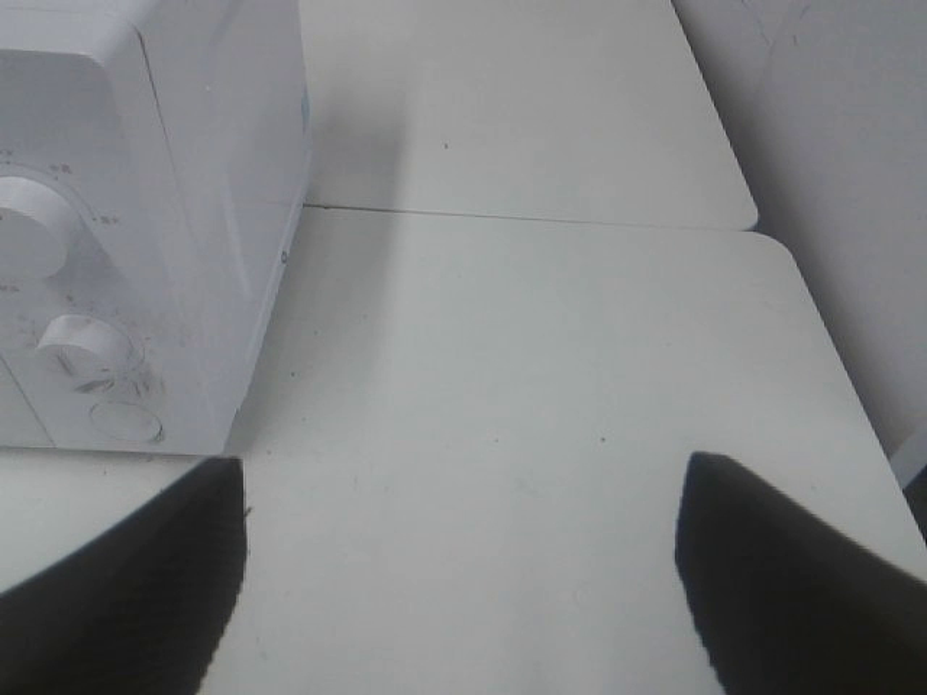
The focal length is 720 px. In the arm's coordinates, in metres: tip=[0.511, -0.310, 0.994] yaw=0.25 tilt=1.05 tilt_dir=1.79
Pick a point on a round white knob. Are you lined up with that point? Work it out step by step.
Round white knob: pixel (39, 220)
Where the gripper would land if lowered vertically: below the image
Error right in the image ≈ -0.149 m
Error up in the image ≈ 0.148 m
Image right, in the arm's axes = (cos(yaw), sin(yaw)) = (cos(0.25), sin(0.25)) = (0.969, 0.247)
Image up, in the arm's axes = (-sin(yaw), cos(yaw)) = (-0.247, 0.969)
Move = error right · image right + error up · image up = -0.149 · (0.969, 0.247) + 0.148 · (-0.247, 0.969) = (-0.181, 0.107) m
Goal = tip + move = (0.511, -0.310) + (-0.181, 0.107) = (0.330, -0.203) m
Length of the move = √((-0.181)² + 0.107²) = 0.210 m
Lined up (within 0.02 m)? 0.210 ≥ 0.02, so no
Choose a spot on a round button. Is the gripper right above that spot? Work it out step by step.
Round button: pixel (120, 420)
Where the gripper would land if lowered vertically: below the image
Error right in the image ≈ -0.161 m
Error up in the image ≈ 0.151 m
Image right, in the arm's axes = (cos(yaw), sin(yaw)) = (cos(0.25), sin(0.25)) = (0.969, 0.247)
Image up, in the arm's axes = (-sin(yaw), cos(yaw)) = (-0.247, 0.969)
Move = error right · image right + error up · image up = -0.161 · (0.969, 0.247) + 0.151 · (-0.247, 0.969) = (-0.193, 0.107) m
Goal = tip + move = (0.511, -0.310) + (-0.193, 0.107) = (0.318, -0.203) m
Length of the move = √((-0.193)² + 0.107²) = 0.221 m
Lined up (within 0.02 m)? 0.221 ≥ 0.02, so no
